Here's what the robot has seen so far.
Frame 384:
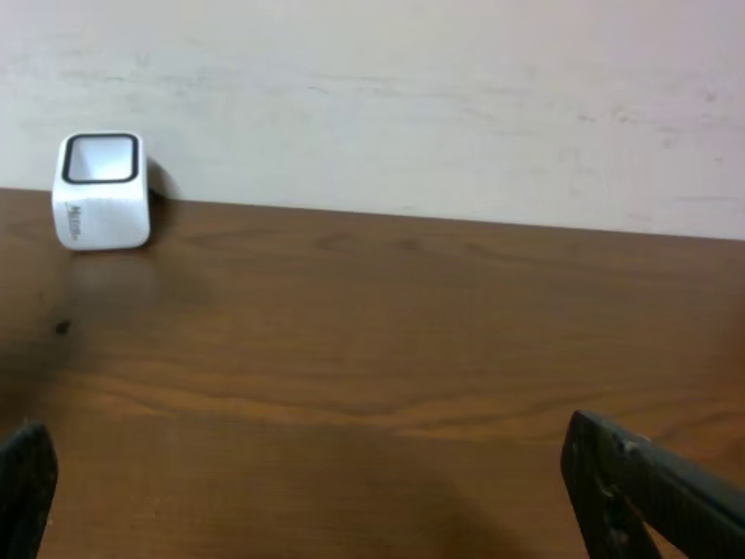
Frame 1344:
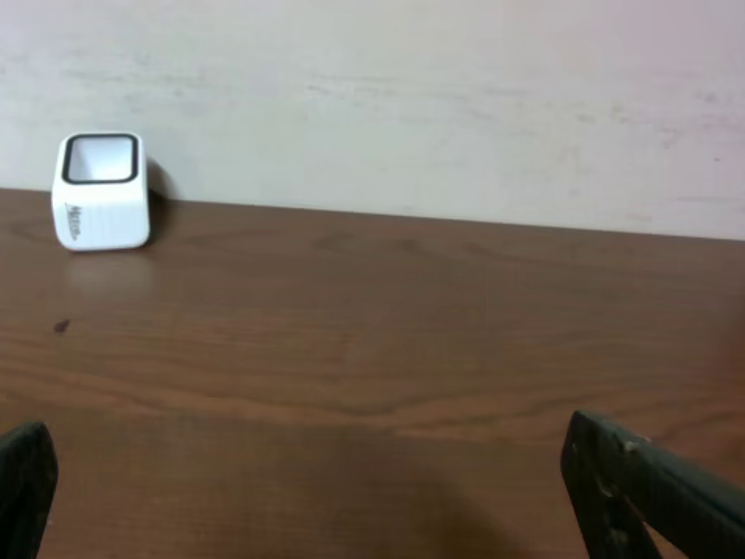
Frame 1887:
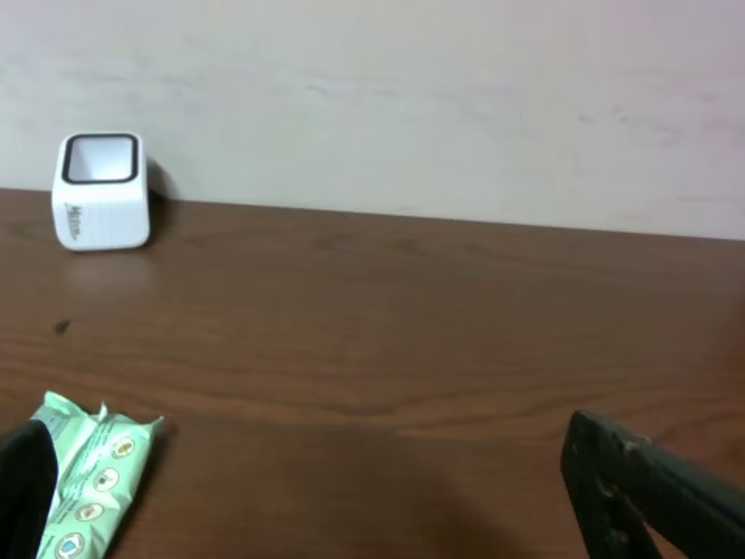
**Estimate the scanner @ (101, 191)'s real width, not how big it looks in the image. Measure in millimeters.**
88 millimeters

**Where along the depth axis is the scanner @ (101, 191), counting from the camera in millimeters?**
476 millimeters

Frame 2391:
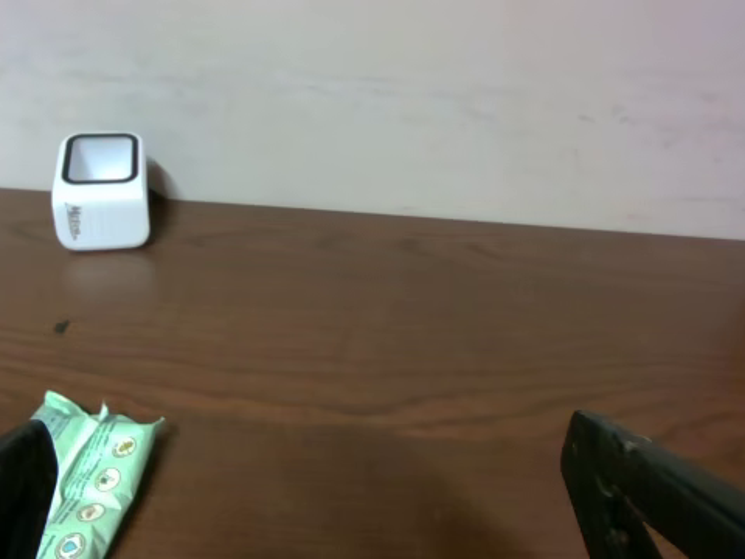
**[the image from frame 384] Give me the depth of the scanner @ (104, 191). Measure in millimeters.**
476 millimeters

